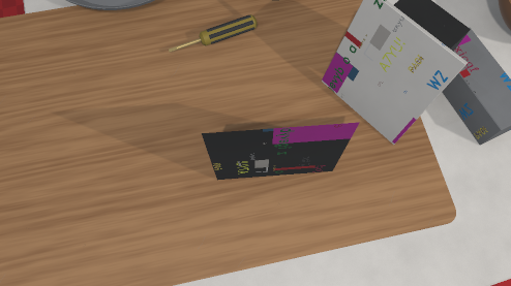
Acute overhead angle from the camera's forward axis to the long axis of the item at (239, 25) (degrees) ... 69
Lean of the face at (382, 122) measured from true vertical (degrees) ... 17
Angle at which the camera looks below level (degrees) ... 70
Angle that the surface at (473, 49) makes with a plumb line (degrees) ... 90
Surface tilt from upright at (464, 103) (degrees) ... 0
